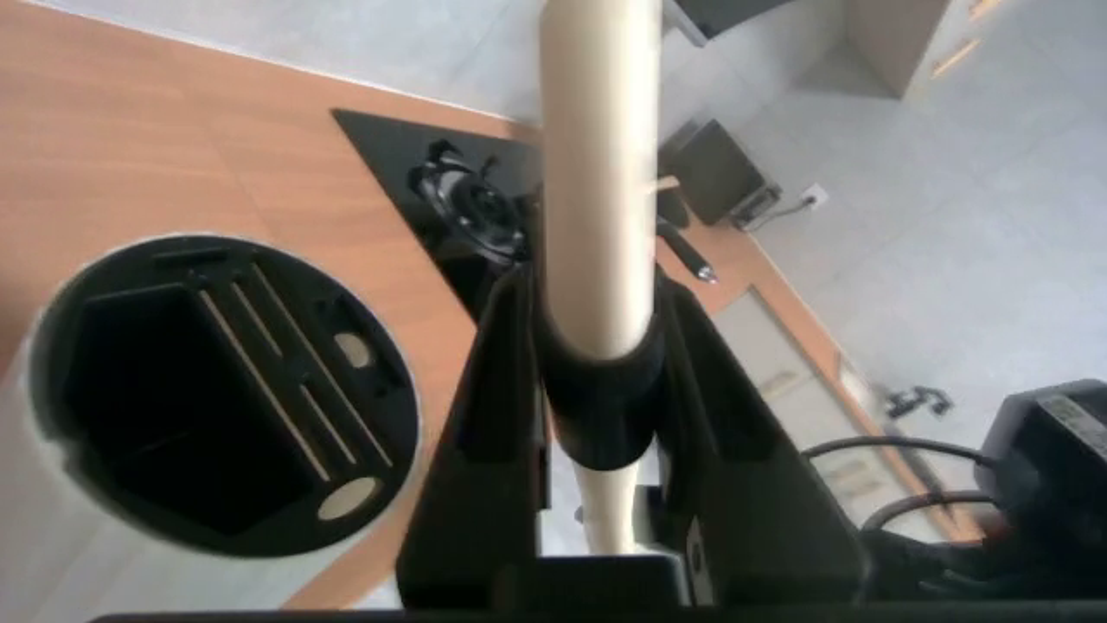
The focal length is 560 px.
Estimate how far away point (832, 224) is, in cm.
168.1
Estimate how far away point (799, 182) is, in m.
1.703
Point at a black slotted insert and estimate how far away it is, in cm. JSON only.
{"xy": [227, 398], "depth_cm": 20.1}
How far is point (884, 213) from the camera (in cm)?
162.3
